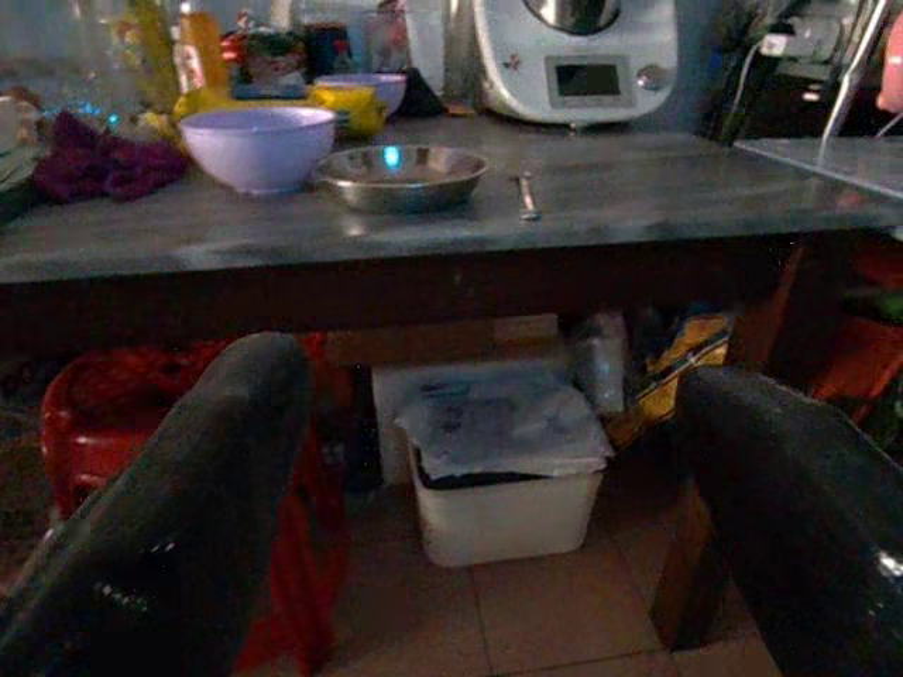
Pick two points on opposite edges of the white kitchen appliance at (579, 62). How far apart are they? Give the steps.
True size ≈ 27.9 cm
Edge pixels: (483, 62), (676, 62)
Size in pixels = 676 − 483 = 193 px
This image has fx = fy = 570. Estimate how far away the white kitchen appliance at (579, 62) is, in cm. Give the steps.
Depth = focal length × true size / size in pixels = 570 × 27.9 / 193 = 82.4 cm
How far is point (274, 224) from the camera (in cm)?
47.1
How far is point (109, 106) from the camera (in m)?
0.880
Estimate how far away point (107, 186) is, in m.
0.529
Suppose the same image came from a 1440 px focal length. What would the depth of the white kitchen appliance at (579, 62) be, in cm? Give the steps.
Depth = focal length × true size / size in pixels = 1440 × 27.9 / 193 = 208.2 cm
